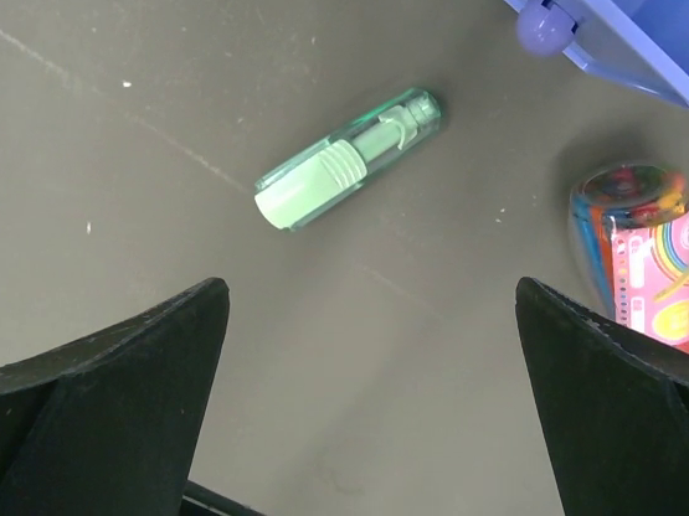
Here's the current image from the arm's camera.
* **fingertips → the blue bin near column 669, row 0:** 14.3 cm
